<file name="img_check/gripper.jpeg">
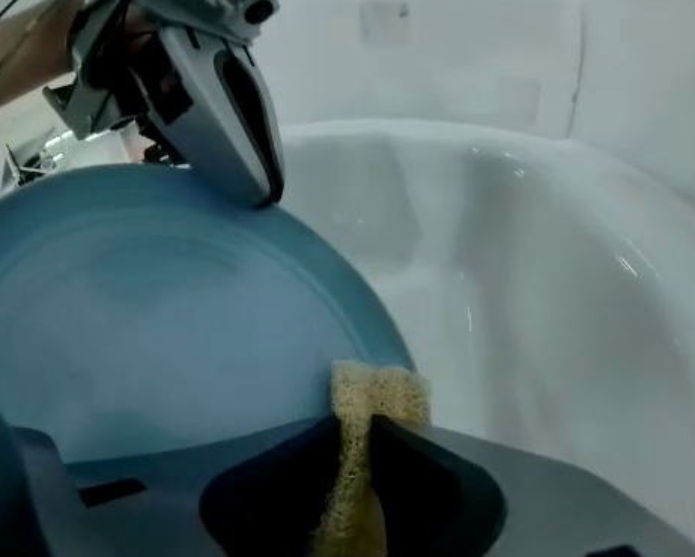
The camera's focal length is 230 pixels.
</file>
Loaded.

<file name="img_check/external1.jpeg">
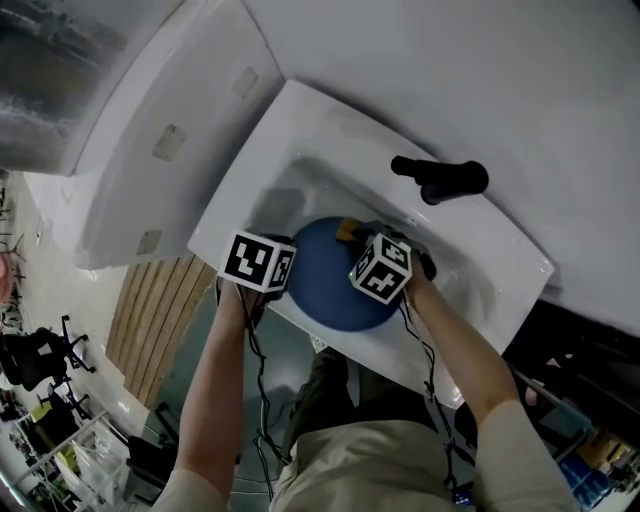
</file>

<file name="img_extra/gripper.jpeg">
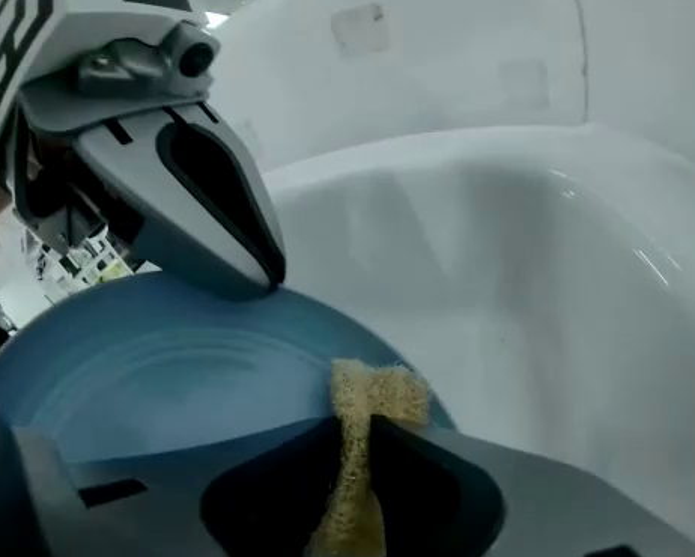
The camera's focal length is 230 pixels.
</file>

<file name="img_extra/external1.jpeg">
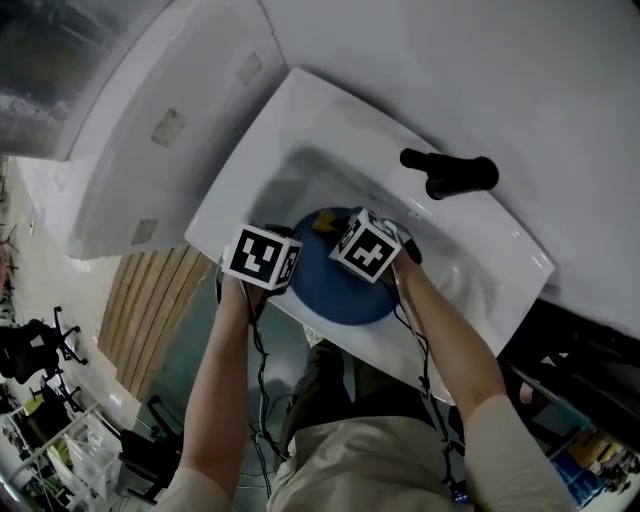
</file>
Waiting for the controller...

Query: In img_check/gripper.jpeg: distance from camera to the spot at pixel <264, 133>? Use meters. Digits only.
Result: 0.127
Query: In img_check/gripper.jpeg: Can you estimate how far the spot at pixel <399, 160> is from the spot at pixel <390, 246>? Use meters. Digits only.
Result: 0.076
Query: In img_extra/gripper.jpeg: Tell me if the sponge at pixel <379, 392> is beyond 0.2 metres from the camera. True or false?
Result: false
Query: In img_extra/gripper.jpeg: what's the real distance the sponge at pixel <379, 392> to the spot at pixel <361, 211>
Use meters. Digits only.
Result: 0.129
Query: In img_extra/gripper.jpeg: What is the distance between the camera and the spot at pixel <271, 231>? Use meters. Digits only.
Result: 0.119
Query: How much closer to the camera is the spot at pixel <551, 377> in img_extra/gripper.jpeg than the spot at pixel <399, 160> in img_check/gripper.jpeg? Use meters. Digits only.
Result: 0.089
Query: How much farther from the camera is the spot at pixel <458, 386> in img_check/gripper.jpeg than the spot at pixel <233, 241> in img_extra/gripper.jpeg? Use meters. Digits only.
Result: 0.035
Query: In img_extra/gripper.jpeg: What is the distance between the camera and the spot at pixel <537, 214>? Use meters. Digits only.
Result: 0.116
